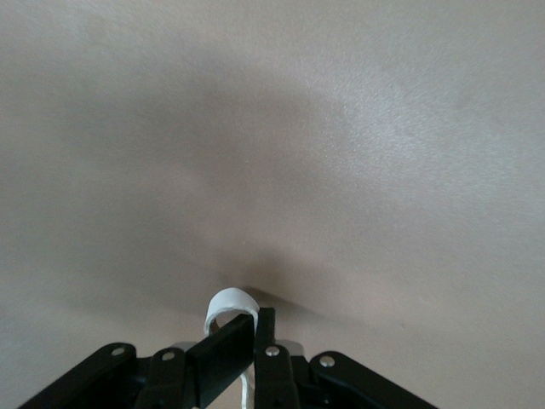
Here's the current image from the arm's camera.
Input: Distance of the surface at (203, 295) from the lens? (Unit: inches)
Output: 6.8 inches
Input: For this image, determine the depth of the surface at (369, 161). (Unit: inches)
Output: 5.9 inches
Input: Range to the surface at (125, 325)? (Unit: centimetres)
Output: 18.0 centimetres
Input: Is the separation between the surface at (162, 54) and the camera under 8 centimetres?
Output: No
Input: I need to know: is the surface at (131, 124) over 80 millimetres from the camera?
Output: Yes
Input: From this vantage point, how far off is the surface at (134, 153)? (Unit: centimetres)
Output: 15.5 centimetres
